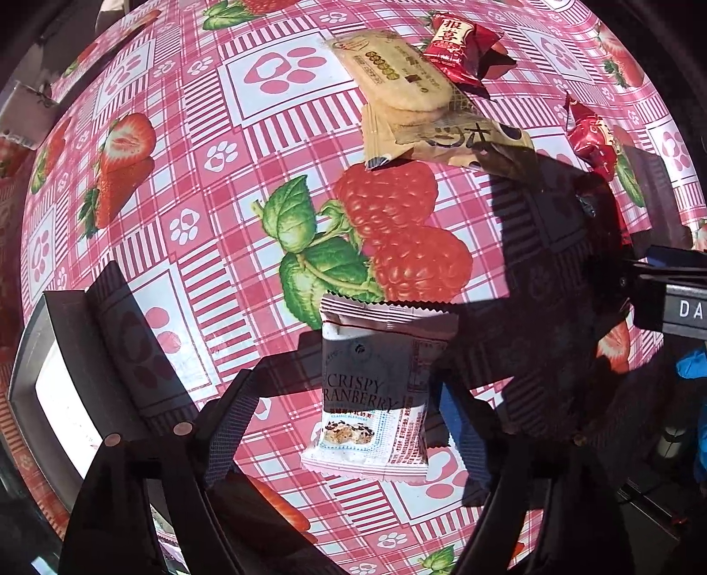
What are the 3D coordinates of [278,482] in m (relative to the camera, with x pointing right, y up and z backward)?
(-0.039, -0.101, -0.124)

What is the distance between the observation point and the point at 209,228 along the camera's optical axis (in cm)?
12.0

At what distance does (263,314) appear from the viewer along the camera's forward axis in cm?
12.2

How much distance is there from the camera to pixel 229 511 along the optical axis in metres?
0.125

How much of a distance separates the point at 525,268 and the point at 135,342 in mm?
218

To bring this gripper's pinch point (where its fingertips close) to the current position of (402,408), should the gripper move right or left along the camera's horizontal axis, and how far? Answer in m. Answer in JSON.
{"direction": "right", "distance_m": 0.023}

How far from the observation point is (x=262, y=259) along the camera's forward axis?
0.121 m

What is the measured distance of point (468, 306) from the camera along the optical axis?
0.121m

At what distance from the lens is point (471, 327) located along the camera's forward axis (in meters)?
0.121

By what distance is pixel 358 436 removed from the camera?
0.357 feet

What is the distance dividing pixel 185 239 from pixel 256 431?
0.105 m

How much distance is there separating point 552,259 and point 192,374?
0.666ft

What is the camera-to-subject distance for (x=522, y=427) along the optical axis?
0.121m

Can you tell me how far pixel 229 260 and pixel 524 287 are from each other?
0.148 meters

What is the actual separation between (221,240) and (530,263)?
0.157 meters

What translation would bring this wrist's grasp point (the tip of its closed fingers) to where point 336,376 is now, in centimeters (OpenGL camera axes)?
(-0.5, 0.4, 2.3)

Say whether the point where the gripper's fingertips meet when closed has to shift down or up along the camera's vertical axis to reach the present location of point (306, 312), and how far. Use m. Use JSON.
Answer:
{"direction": "up", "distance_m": 0.029}

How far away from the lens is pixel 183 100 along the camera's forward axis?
117mm

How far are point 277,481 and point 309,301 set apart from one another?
0.335 ft

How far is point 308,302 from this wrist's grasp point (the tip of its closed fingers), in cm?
3.9

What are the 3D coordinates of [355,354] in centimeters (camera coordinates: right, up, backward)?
(0.3, -2.2, -10.7)

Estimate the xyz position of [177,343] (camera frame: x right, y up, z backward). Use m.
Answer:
(-0.089, -0.022, -0.121)
